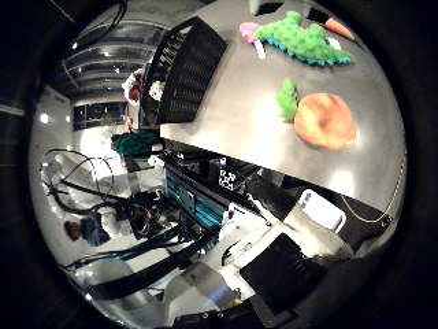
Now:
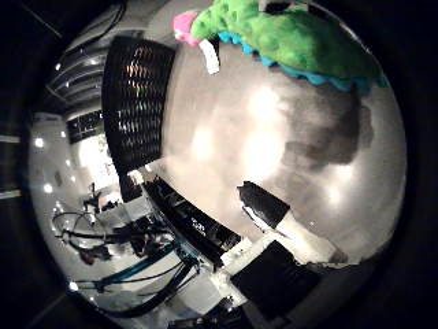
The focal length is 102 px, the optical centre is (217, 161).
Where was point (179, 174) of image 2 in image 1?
[217, 128]
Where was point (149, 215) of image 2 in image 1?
[158, 189]
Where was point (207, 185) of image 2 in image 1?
[248, 126]
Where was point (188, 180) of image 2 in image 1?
[227, 129]
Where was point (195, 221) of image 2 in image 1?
[223, 174]
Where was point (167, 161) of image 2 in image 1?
[203, 120]
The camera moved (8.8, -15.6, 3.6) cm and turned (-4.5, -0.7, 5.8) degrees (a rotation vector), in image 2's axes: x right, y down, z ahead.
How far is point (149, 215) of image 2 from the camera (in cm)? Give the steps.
Match in image 1: (158, 189)
Lens distortion: too large to triangulate
Depth by eye ≈ 46.1 cm
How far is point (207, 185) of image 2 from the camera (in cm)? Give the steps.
Match in image 1: (248, 126)
Lens distortion: small
With the camera's turn undone = (248, 126) rotated by (4.5, 0.7, -5.8) degrees = (246, 113)
Shift in y = 113 − 185 = -72 px
Pixels from centre = 113 − 161 = -48 px
Depth = (focal length × move down − pixels from centre × move ahead) / shift = (102 × (-15.6) − (-48) × 3.6) / (-72) = (-1591.2 − (-172.8)) / (-72) = -1418.4 / (-72) = 19.7 cm
